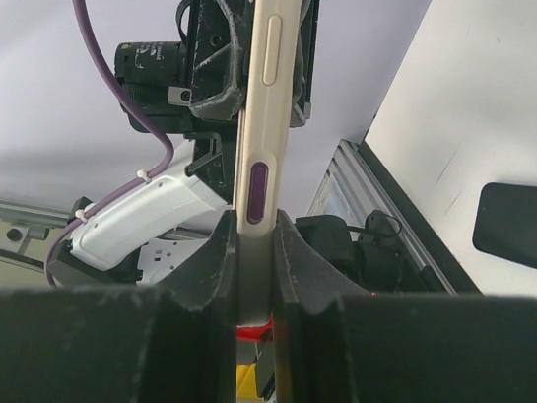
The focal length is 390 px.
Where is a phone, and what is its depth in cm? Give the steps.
Pixel: (526, 223)
Opposite edges: (523, 264), (531, 186)
Span in pixels = √((531 - 523)² + (264 - 186)²) = 78 px
Physical span ≈ 7.0 cm
Distance from the camera = focal length × physical span / span in pixels = 390 × 7.0 / 78 = 35.0 cm
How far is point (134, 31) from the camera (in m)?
0.603
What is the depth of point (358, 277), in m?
0.461
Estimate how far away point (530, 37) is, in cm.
38.7
